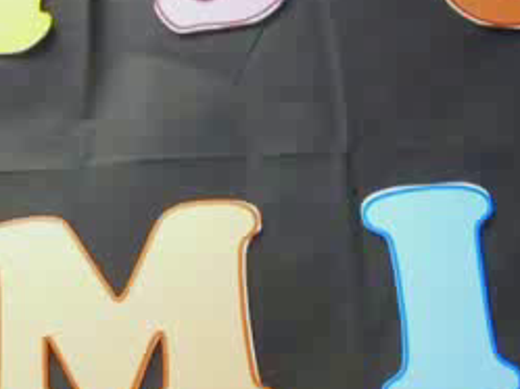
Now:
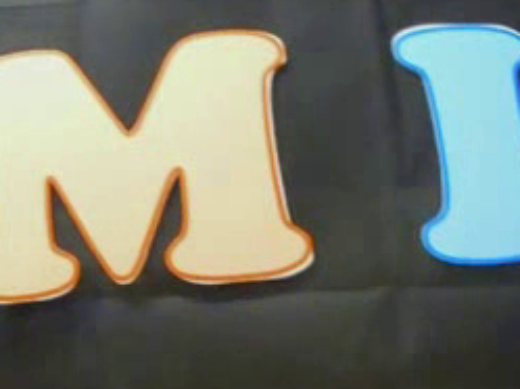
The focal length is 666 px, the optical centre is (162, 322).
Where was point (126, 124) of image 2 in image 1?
[116, 290]
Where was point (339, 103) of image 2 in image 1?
[309, 269]
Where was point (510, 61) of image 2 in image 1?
[472, 219]
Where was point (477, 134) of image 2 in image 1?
[437, 294]
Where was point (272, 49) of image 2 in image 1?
[249, 217]
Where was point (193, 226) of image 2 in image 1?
[172, 385]
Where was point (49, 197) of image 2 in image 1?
[46, 354]
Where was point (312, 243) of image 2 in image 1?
out of view
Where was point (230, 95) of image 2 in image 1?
[209, 263]
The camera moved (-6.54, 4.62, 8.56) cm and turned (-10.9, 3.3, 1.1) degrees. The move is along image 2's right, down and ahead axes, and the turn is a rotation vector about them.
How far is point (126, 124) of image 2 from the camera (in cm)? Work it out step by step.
Same point in image 1: (116, 290)
Lens distortion: too large to triangulate
Depth by eye ≈ 70.5 cm
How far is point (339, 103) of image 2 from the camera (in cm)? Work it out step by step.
Same point in image 1: (309, 269)
Lens distortion: too large to triangulate
Depth by eye ≈ 67.4 cm
